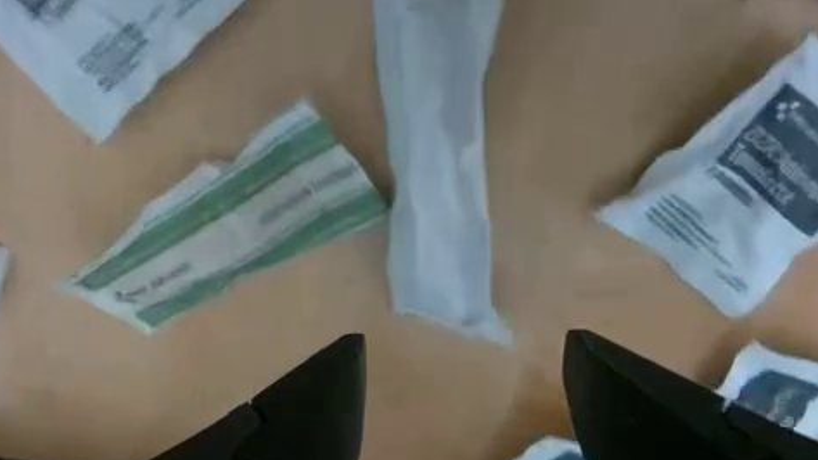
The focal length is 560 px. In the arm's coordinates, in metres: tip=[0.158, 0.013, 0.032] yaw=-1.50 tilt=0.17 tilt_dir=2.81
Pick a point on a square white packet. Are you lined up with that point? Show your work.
Square white packet: at (792, 168)
Where the gripper would land: (460, 255)
Offset right in the image ≈ 0.072 m
Offset up in the image ≈ 0.027 m
Image right, in the arm's axes = (cos(yaw), sin(yaw)) = (cos(-1.50), sin(-1.50)) = (0.071, -0.997)
Image up, in the arm's axes = (-sin(yaw), cos(yaw)) = (0.997, 0.071)
Move = offset right × image right + offset up × image up = 0.072 × (0.071, -0.997) + 0.027 × (0.997, 0.071) = (0.032, -0.070) m
Target = tip + move = (0.158, 0.013) + (0.032, -0.070) = (0.190, -0.057) m
Length of the move = √(0.032² + (-0.070)²) = 0.077 m
Lined up (within 0.02 m)? 0.077 ≥ 0.02, so no
